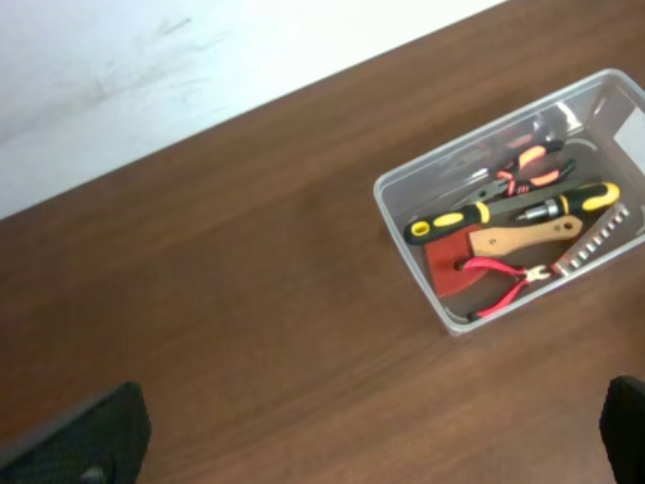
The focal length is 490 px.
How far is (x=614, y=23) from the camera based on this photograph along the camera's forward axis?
64.3cm

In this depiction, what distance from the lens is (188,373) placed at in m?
0.581

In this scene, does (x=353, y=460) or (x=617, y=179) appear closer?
(x=353, y=460)

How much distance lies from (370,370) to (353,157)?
277 mm

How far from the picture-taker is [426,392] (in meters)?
0.518

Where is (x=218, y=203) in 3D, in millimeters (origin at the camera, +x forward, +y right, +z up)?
(659, -136, 52)

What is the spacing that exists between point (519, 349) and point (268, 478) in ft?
0.988

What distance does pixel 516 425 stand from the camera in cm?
48.8

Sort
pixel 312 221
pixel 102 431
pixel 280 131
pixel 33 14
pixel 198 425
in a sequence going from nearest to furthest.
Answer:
pixel 102 431 < pixel 33 14 < pixel 198 425 < pixel 312 221 < pixel 280 131

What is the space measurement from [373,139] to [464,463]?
409 mm

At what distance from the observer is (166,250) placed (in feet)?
2.124

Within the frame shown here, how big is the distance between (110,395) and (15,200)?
716 mm

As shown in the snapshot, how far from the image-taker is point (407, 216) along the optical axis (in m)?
0.594

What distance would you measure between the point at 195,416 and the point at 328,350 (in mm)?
164

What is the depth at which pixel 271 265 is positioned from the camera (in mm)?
610

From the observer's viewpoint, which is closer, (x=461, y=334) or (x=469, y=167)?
(x=461, y=334)

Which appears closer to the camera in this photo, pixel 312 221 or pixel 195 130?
pixel 312 221

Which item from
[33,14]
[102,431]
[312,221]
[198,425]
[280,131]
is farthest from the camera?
[280,131]

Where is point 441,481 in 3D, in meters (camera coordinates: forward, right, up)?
(0.484, 0.122, -0.244)

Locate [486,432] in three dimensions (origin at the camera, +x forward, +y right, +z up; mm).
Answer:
(491, 171, -199)

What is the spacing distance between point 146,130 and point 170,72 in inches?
4.00

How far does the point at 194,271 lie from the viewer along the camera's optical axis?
0.628 meters

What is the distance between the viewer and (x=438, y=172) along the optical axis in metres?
0.543
